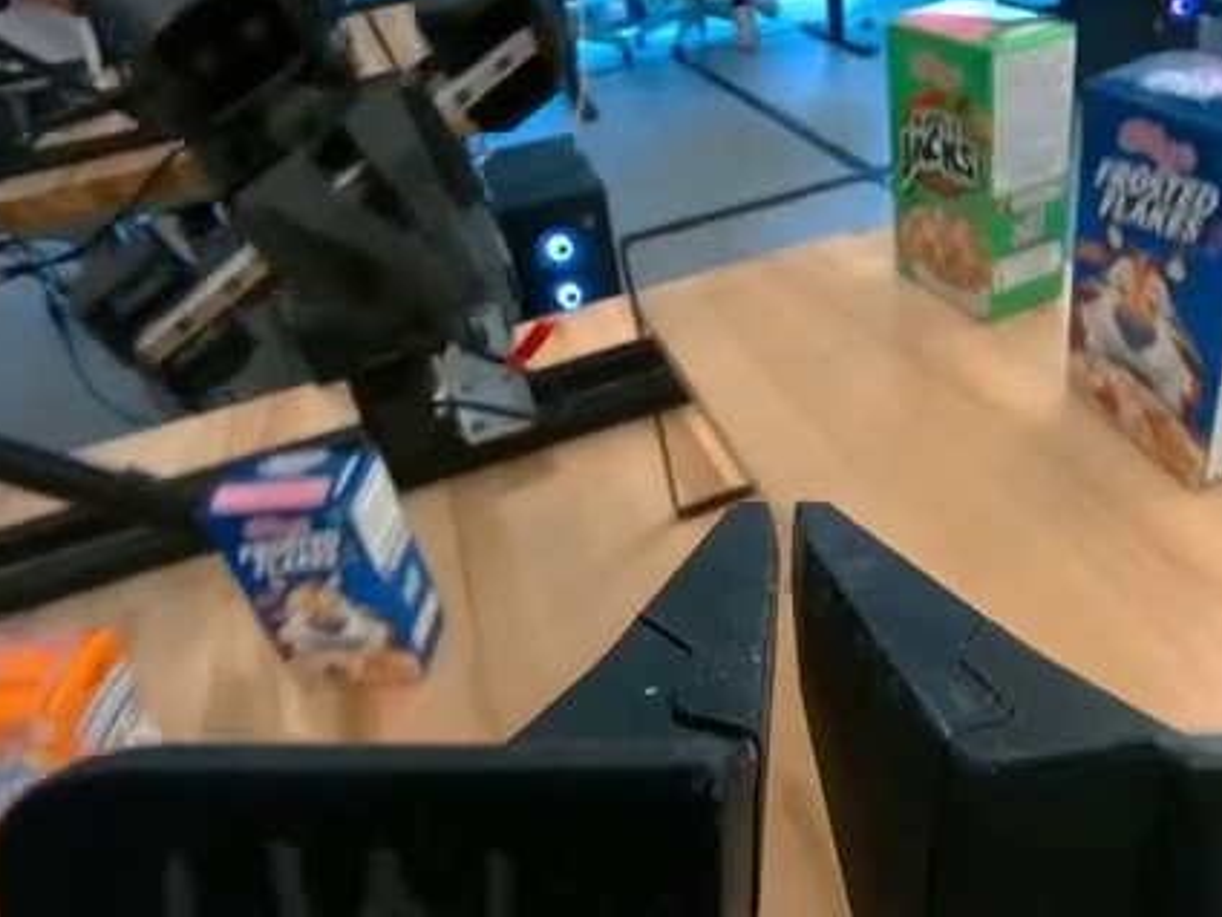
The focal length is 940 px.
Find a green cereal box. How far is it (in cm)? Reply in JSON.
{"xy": [981, 56], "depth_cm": 35.4}
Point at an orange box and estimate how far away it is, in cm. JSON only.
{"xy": [1, 710], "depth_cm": 33.5}
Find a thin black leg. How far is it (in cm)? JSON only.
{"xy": [834, 33], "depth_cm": 460.8}
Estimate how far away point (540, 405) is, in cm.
65.2
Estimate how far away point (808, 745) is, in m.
0.417
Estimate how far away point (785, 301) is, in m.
0.460
